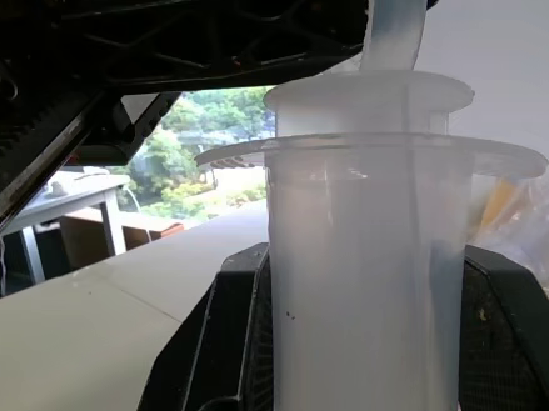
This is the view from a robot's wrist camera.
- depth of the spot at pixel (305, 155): 78mm
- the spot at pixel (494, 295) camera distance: 70mm
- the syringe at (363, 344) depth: 77mm
